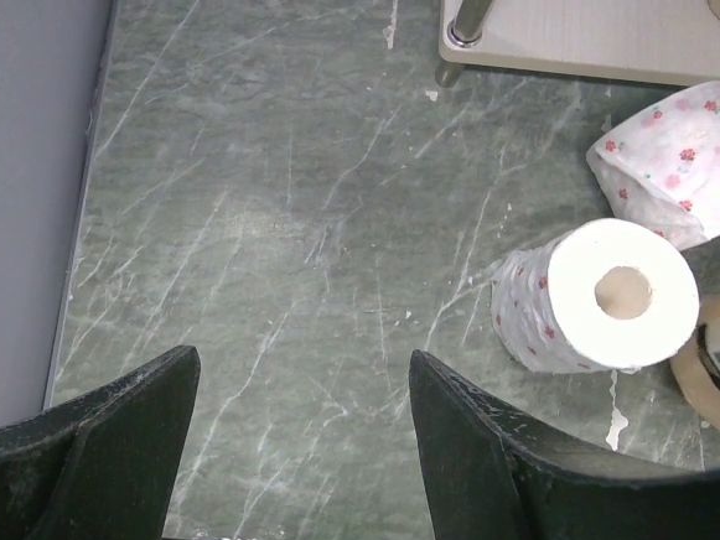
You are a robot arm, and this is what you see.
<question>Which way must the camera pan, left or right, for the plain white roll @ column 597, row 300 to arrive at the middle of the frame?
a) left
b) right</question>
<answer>b</answer>
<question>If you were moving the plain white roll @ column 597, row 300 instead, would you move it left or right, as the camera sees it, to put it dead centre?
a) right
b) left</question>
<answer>b</answer>
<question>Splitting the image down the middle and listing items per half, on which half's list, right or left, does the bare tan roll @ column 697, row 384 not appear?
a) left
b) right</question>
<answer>a</answer>
